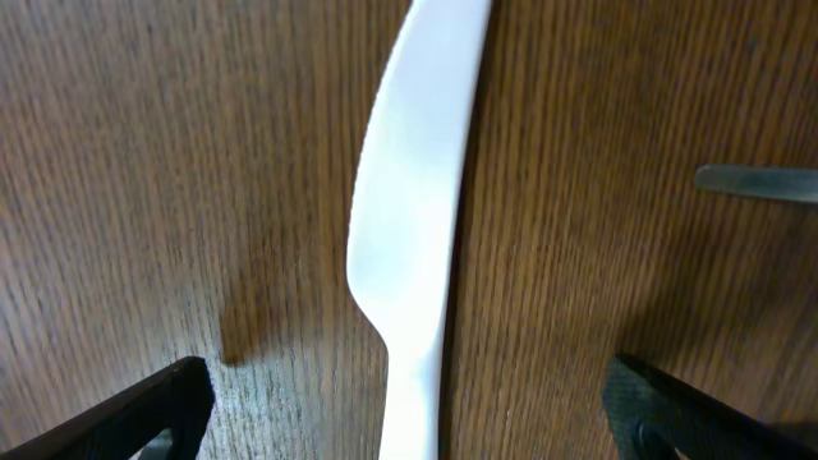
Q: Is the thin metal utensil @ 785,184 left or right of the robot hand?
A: Pretty sure it's right.
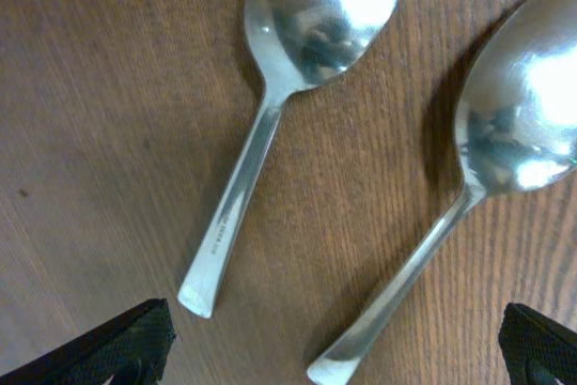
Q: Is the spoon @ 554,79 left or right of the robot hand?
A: Pretty sure it's right.
